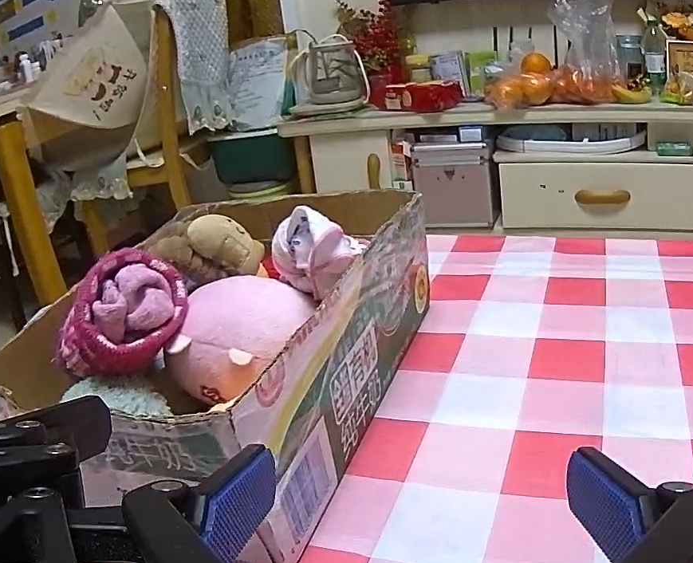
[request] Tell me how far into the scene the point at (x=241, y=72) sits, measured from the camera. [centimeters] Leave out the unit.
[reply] 174.3
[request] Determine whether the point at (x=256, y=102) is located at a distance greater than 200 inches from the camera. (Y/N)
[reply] N.
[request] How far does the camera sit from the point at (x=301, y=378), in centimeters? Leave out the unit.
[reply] 26.0
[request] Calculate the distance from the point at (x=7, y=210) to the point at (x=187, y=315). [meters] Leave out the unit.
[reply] 1.470
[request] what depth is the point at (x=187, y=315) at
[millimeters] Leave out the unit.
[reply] 316
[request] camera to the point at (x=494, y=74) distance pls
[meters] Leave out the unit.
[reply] 1.315
